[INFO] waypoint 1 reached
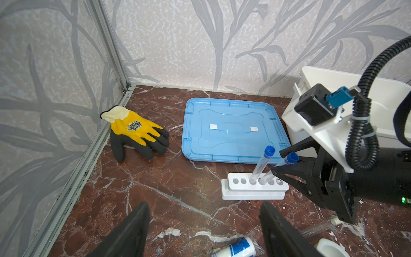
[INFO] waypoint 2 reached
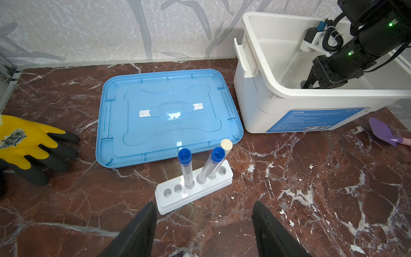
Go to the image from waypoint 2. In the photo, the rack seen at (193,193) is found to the left of the gripper.
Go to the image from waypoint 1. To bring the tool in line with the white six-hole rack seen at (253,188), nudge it right.
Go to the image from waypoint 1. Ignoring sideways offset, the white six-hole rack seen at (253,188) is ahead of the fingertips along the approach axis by 16.9 cm.
